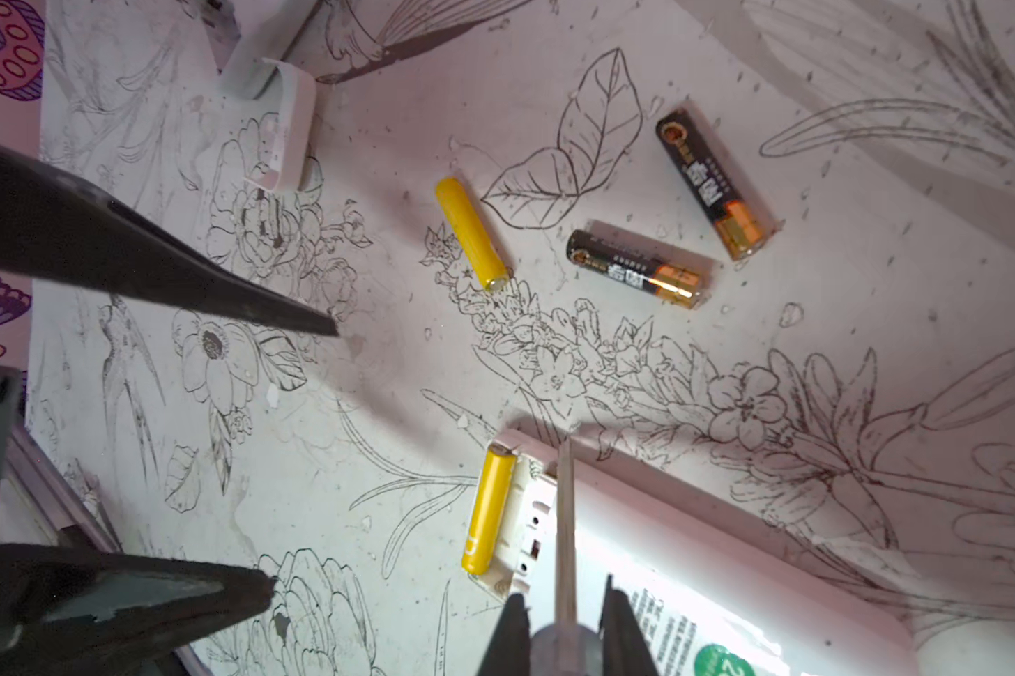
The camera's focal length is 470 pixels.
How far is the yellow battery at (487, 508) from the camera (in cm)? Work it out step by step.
Physical size ~ 4.4 cm
Edges: (472, 573), (503, 447)
Size in pixels = sqrt((503 - 472)**2 + (573 - 447)**2) = 130 px
Depth = focal length * physical size / size in pixels = 470 * 4.4 / 130 = 15.9 cm
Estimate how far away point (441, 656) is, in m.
0.19
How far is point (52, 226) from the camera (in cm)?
9.7
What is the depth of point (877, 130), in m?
0.12
